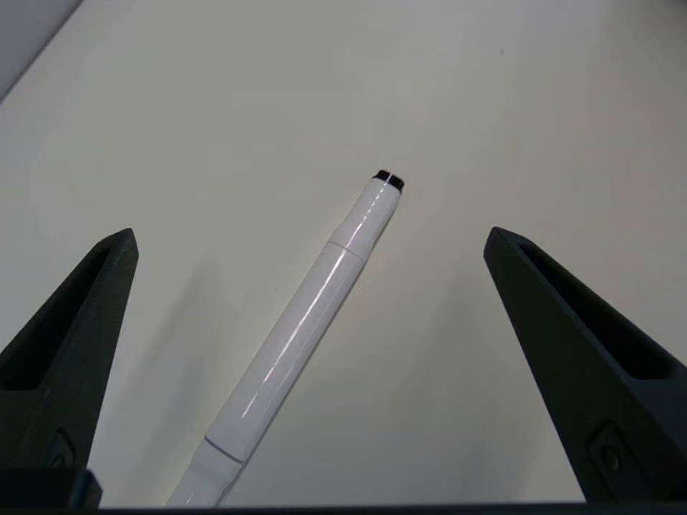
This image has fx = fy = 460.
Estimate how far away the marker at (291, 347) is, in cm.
17.6
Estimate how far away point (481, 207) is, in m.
0.189
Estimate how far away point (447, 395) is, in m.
0.170
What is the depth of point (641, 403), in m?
0.067
